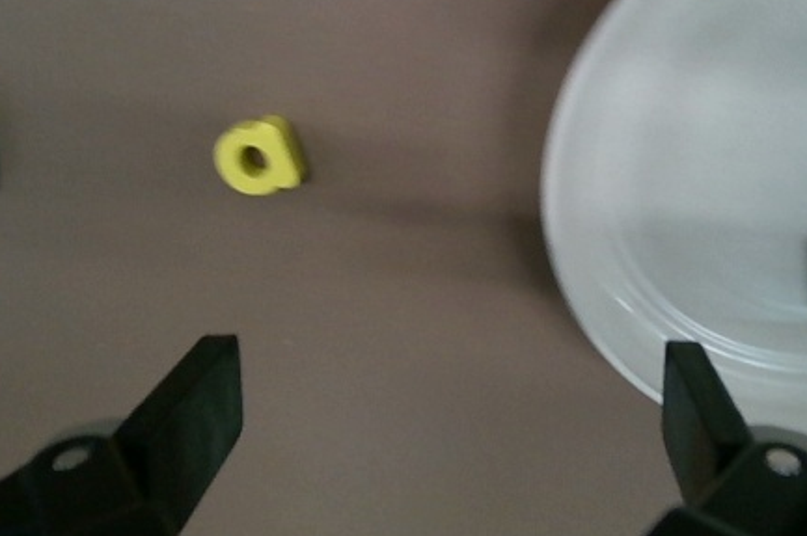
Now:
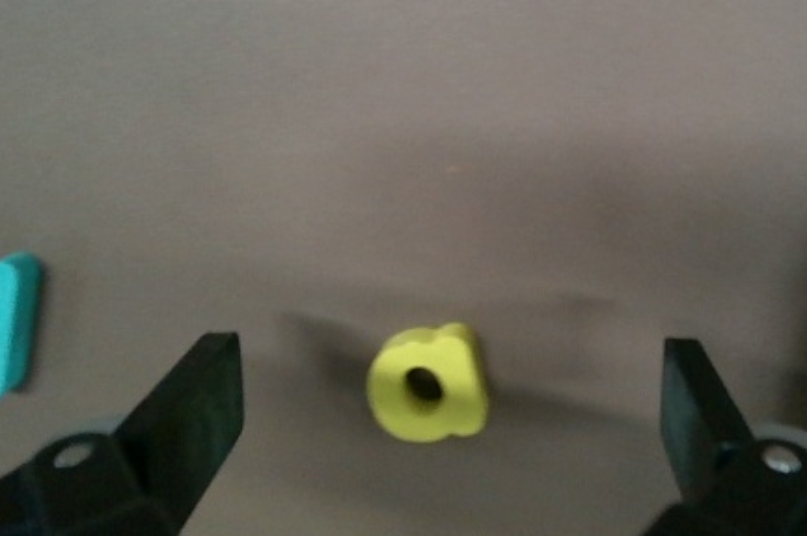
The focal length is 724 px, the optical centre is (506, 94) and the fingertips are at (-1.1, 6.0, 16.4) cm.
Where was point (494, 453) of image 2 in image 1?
[311, 199]
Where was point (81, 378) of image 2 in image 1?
[30, 177]
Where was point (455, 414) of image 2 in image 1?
[278, 175]
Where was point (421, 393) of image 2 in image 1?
[252, 161]
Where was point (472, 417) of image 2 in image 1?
[290, 177]
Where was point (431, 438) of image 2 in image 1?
[264, 191]
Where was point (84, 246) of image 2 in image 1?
[7, 87]
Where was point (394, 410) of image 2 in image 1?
[236, 175]
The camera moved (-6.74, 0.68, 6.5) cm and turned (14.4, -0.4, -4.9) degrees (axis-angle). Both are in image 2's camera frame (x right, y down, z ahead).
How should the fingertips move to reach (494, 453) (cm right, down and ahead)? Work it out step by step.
Same point in image 1: (311, 199)
Lens distortion: small
Corrected for the turn = (311, 199) rotated by (-14.4, 0.4, 4.9) degrees = (286, 377)
Disparity in x = 286 - 494 = -208 px
Pixels from centre = 286 - 506 = -220 px
Depth = (focal length × move right - pixels from centre × move ahead) / disparity = (724 × (-6.74) - (-220) × 6.5) / (-208) = (-4879.76 - (-1430)) / (-208) = -3449.76 / (-208) = 16.6 cm
Right of the camera = (x - centre x) × depth / focal length = (494 - 506) × 16.6 / 724 = -0.3 cm
Down from the camera = (y - centre y) × depth / focal length = (453 - 94) × 16.6 / 724 = 8.2 cm
From the fingertips = (right, down, depth) - fingertips = (-0.3, 8.2, 16.6) - (-1.1, 6.0, 16.4) = (0.8, 2.2, 0.2) cm
Is that point where the fingertips would close? no
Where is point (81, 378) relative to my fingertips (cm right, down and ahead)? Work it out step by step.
Same point in image 1: (30, 177)
Lens distortion: small
Corrected for the turn = (30, 177) rotated by (-14.4, 0.4, 4.9) degrees = (-3, 326)
Disparity in x = -3 - 81 = -84 px
Pixels from centre = -3 - 506 = -509 px
Depth = (focal length × move right - pixels from centre × move ahead) / disparity = (724 × (-6.74) - (-509) × 6.5) / (-84) = (-4879.76 - (-3308.5)) / (-84) = -1571.26 / (-84) = 18.7 cm
Right of the camera ≈ -11.1 cm
Down from the camera ≈ 7.5 cm
From the fingertips = (right, down, depth) - fingertips = (-11.1, 7.5, 18.7) - (-1.1, 6.0, 16.4) = (-10.0, 1.5, 2.3) cm
Is that point where the fingertips would close? no
